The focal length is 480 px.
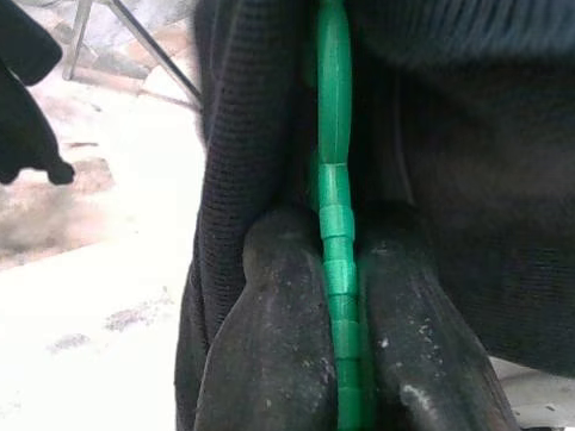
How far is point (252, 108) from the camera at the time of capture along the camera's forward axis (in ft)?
0.273

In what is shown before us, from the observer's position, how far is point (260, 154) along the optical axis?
88mm

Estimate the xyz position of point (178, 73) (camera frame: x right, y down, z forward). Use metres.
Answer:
(-0.244, -0.320, 1.073)

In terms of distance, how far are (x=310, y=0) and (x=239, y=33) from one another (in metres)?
0.013

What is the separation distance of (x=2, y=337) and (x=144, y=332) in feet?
0.816

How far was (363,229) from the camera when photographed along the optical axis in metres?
0.084

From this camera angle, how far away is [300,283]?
0.224ft

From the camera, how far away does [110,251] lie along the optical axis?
946 millimetres

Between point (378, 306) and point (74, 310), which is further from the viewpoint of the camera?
point (74, 310)

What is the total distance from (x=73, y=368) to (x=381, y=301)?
34.67 inches

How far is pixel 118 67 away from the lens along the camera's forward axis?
1263mm

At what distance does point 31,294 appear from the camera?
0.893m

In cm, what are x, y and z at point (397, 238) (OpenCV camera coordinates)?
(1.8, 0.4, 7.8)

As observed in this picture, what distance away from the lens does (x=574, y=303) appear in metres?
0.095

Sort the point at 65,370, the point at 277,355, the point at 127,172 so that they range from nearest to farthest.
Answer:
1. the point at 277,355
2. the point at 65,370
3. the point at 127,172

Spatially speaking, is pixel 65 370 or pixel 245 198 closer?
pixel 245 198

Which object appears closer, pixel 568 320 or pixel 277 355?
pixel 277 355

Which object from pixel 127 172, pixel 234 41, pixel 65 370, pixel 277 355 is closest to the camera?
pixel 277 355

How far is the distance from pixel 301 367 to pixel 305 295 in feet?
0.038

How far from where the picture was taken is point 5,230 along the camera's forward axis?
38.19 inches

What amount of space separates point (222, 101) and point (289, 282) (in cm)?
3.6

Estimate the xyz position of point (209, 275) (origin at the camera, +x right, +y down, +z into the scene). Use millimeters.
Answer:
(-17, 13, 106)

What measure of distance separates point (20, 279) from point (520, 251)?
38.98 inches
